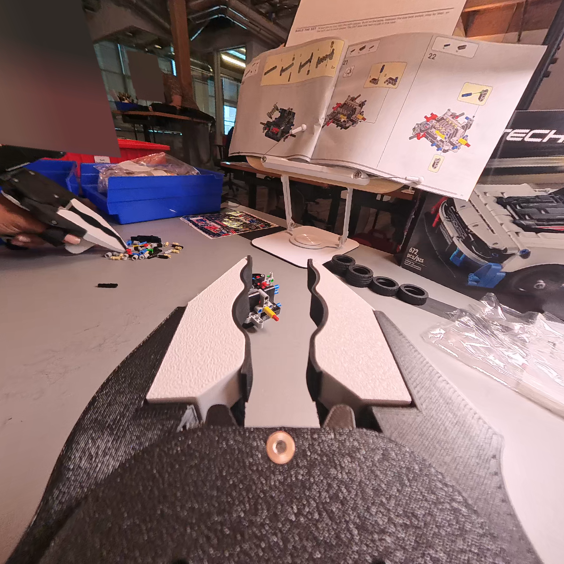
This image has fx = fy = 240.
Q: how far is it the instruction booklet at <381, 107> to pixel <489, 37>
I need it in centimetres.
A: 622.9 centimetres
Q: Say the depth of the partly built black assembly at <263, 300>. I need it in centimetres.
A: 27.7 centimetres
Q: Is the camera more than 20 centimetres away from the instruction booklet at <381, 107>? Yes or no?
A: yes
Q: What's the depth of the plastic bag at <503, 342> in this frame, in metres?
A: 0.287 metres
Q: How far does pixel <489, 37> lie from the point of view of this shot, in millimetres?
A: 3961 millimetres
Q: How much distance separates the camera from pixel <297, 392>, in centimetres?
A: 21.6 centimetres
